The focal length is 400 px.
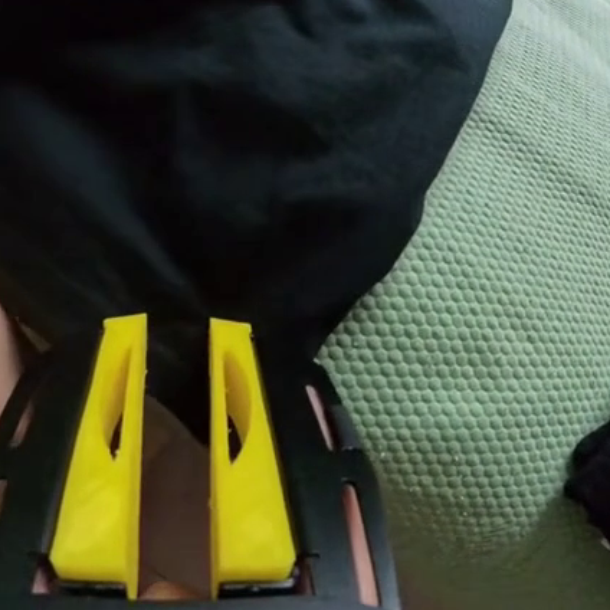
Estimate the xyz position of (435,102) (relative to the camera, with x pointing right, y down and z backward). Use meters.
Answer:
(0.075, -0.107, -0.204)

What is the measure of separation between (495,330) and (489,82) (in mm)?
169

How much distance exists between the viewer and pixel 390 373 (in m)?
0.180

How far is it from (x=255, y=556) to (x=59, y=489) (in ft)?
0.123

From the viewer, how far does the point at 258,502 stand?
6.7cm

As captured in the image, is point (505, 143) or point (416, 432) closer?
point (416, 432)

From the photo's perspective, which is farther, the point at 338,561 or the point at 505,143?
the point at 505,143

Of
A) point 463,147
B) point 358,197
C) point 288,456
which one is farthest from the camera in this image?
point 463,147

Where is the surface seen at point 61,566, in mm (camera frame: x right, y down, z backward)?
(-37, 43, -47)

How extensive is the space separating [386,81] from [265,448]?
19.1 centimetres

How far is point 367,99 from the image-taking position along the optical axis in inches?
7.40

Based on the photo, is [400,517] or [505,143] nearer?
[400,517]

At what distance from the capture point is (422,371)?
0.183m

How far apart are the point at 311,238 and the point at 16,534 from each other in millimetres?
151

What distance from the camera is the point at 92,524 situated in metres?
0.055

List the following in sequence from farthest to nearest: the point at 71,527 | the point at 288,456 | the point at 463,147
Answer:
the point at 463,147 > the point at 288,456 > the point at 71,527

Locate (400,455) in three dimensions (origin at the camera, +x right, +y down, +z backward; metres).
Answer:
(0.047, 0.067, -0.178)

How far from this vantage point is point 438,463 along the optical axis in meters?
0.179

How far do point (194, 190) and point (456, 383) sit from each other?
0.147 meters

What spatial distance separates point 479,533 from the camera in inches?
7.12

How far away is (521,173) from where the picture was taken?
0.225 m

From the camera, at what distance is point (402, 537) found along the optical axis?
0.191 m

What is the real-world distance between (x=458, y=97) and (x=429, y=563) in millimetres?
254
